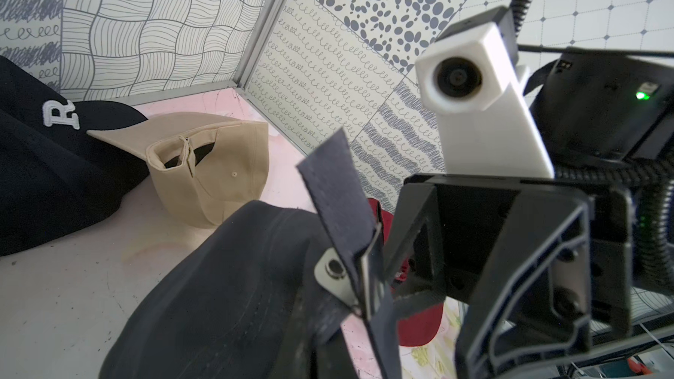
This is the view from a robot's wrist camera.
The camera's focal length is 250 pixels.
How far does the beige cap near (211, 161) sit from the gripper fingertips? 33.0cm
What is the fingertip distance to the black cap near (17, 152)? 28.6cm
